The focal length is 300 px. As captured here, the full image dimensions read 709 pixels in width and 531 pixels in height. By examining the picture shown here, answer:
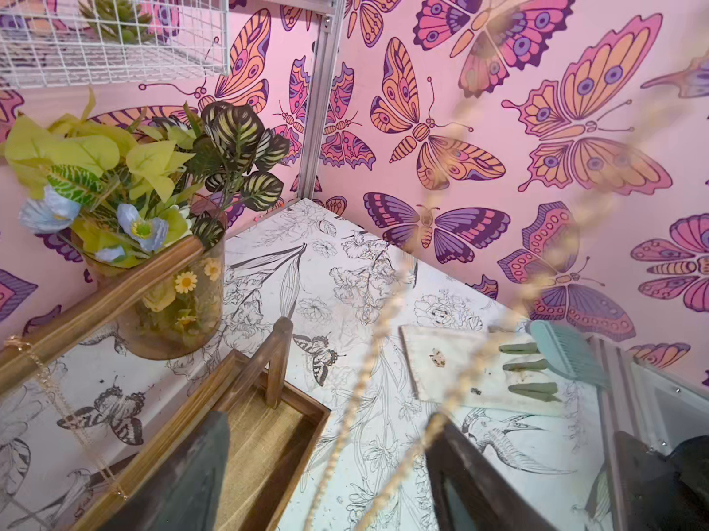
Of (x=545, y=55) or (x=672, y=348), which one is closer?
(x=545, y=55)

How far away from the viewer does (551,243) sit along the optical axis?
620mm

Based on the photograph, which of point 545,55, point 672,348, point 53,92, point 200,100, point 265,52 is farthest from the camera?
point 672,348

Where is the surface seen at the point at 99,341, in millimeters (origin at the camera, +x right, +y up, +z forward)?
(-355, -99, 385)

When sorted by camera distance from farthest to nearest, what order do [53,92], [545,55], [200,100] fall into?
1. [545,55]
2. [200,100]
3. [53,92]

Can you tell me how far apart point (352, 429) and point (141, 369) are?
0.952 feet

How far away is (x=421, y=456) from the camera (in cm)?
39.5

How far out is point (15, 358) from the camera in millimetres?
126

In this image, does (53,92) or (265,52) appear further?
(265,52)

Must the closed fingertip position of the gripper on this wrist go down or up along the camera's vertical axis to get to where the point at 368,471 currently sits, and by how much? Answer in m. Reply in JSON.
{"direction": "down", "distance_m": 0.183}

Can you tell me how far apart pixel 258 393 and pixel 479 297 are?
19.41 inches

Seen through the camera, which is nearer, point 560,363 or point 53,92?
point 53,92

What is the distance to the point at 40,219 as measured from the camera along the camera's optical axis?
0.211 metres

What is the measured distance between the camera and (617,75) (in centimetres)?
47.8

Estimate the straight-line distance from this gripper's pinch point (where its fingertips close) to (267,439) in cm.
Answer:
31.6

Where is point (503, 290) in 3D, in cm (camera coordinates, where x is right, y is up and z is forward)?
(33.3, -5.2, 70.8)

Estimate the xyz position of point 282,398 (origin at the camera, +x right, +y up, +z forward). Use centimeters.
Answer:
(-9.7, -16.6, 39.1)

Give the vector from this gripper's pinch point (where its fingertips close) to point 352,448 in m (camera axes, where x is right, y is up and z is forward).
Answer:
(0.003, -0.167, 0.283)

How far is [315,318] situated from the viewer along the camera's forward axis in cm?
51.5

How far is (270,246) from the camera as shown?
626 millimetres

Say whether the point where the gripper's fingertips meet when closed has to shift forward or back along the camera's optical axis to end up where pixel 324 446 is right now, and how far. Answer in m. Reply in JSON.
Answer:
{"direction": "forward", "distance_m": 0.276}

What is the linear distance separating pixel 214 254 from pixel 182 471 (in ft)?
1.049

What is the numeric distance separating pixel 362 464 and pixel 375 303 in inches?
10.41

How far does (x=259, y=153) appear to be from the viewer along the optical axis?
1.251 feet

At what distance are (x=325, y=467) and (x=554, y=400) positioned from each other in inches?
14.91

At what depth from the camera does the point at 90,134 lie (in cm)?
26.0

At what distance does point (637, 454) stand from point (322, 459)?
1.495 feet
